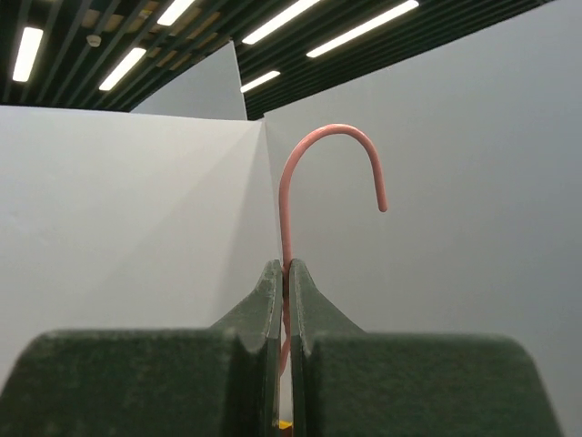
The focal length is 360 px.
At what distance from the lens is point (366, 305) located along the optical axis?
91.0cm

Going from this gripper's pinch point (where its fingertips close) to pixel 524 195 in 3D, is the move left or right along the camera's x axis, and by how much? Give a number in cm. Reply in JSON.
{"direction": "right", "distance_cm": 41.5}

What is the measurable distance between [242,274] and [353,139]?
49.4 cm

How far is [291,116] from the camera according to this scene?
1.023m

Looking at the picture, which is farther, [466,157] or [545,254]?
[466,157]

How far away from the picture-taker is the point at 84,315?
79.2cm

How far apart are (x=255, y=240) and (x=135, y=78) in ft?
10.886

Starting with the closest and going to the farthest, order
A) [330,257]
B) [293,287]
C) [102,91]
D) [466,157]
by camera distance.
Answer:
[293,287] → [466,157] → [330,257] → [102,91]

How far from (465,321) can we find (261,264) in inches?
22.92

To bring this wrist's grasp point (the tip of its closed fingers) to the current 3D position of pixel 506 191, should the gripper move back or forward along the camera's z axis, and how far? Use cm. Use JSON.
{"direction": "forward", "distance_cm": 49.9}

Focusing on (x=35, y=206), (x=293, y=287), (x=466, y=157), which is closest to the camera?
(x=293, y=287)

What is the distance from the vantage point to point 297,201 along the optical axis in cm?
104.5

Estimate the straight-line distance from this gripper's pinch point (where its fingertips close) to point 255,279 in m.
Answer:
0.950

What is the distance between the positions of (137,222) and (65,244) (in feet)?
0.529

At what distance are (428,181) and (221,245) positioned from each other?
572 millimetres

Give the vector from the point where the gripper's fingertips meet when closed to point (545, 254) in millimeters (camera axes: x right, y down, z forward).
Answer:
(443, 36, 465)

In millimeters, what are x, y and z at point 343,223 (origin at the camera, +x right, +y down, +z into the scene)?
(135, 3, 933)

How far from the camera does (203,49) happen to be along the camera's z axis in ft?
10.229

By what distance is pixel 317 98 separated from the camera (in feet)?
3.102

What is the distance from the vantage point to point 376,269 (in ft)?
2.874

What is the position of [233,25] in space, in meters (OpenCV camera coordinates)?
(-0.451, -1.532, 2.753)

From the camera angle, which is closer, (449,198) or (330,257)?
(449,198)

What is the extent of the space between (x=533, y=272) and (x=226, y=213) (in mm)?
739

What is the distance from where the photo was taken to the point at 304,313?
8.8 cm

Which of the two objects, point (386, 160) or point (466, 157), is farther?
point (386, 160)

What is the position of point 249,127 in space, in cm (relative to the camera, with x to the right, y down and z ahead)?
(-12.6, -28.5, 107.9)

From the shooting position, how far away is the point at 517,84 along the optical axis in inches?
24.31
